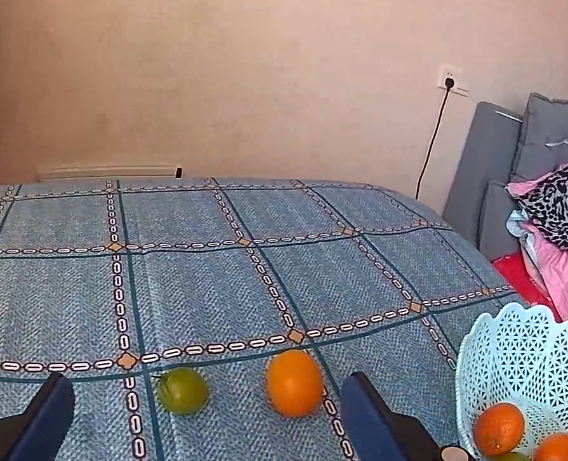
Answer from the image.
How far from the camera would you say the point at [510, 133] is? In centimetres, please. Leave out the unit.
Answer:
140.0
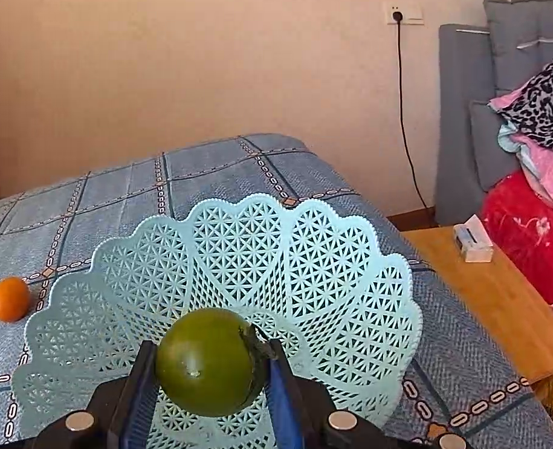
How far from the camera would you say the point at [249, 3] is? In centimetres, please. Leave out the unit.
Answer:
103.3
